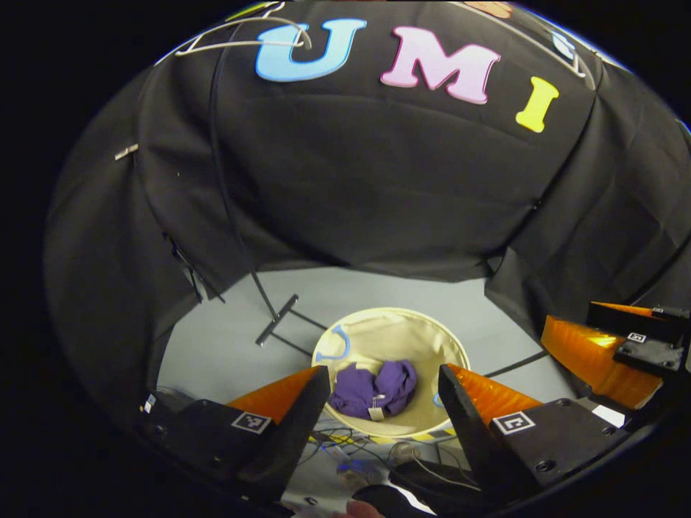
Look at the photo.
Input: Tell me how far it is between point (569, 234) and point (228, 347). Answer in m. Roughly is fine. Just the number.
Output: 1.41
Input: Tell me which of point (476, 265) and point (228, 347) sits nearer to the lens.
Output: point (228, 347)
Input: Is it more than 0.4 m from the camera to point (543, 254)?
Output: yes
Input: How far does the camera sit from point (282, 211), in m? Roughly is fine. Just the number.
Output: 0.75
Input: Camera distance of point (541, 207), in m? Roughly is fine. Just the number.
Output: 0.60
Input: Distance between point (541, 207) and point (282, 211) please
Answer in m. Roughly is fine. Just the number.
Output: 0.94
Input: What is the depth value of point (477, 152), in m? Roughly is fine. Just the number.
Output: 0.52
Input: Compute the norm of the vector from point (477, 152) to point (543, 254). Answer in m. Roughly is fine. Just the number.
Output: 0.54
